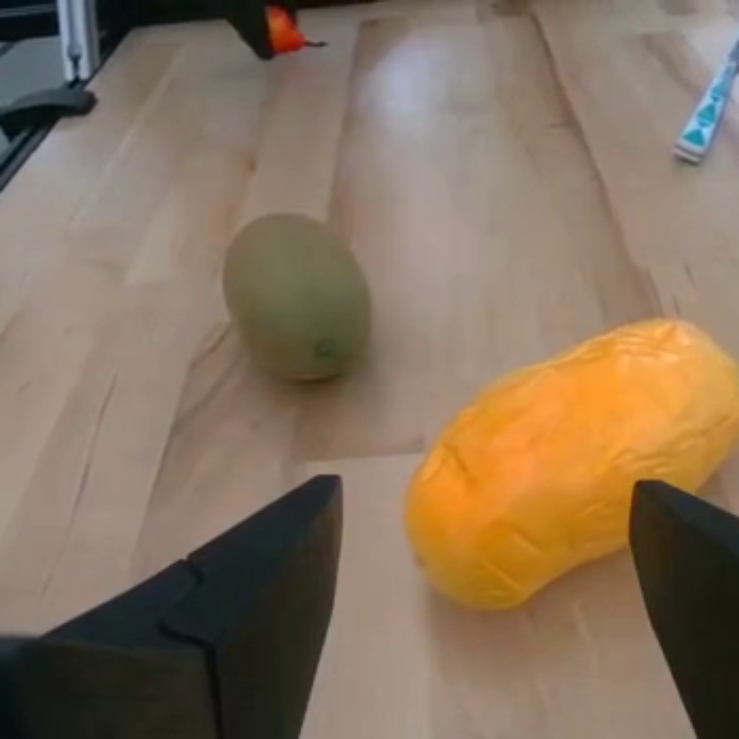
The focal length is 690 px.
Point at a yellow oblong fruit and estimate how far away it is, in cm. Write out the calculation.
Location: (579, 488)
Endpoints: (527, 369), (624, 548)
Size in pixels = √((624 − 527)² + (548 − 369)²) = 204 px
Actual size ≈ 5.3 cm
Depth = focal length × actual size / size in pixels = 690 × 5.3 / 204 = 17.9 cm
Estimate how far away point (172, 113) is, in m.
0.451
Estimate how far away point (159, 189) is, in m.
0.378
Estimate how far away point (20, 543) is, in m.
0.219
